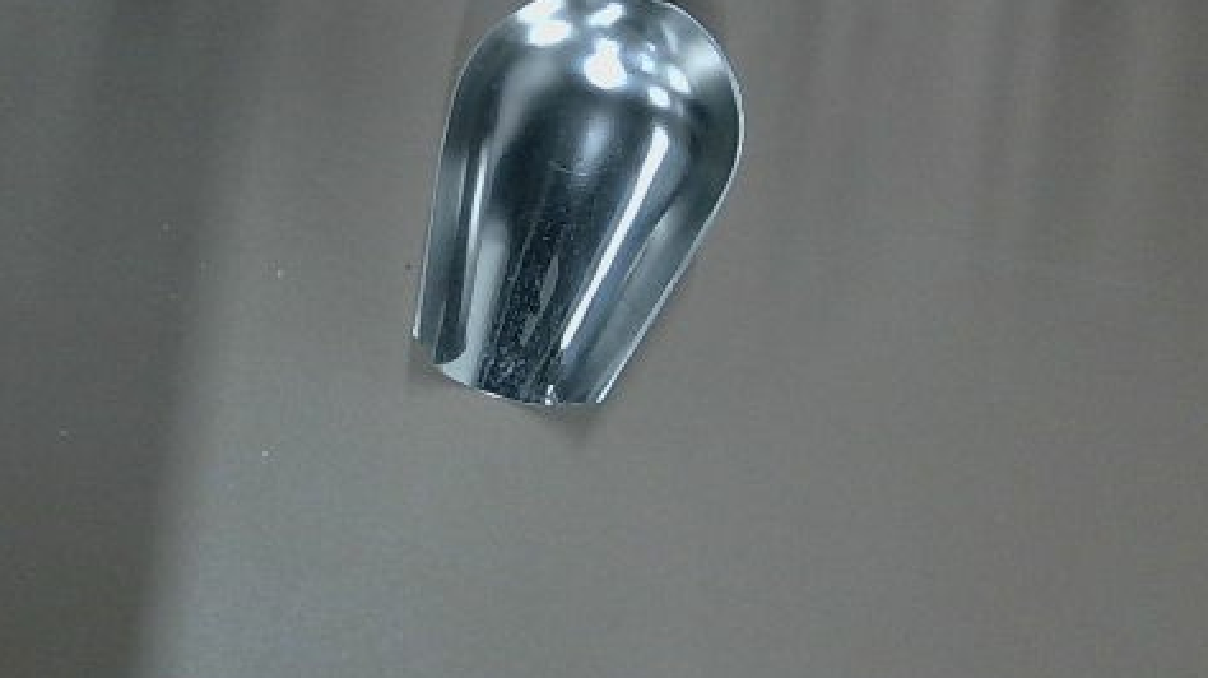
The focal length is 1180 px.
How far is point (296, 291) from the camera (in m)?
0.418
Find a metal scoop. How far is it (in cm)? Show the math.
Pixel: (592, 136)
Edge pixels: (525, 8), (740, 115)
Span in pixels = sqrt((740 - 525)^2 + (115 - 8)^2) = 240 px
Physical span ≈ 7.9 cm
Depth = focal length * physical span / span in pixels = 1180 * 7.9 / 240 = 38.8 cm
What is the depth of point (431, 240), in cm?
41.2
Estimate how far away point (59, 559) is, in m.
0.411
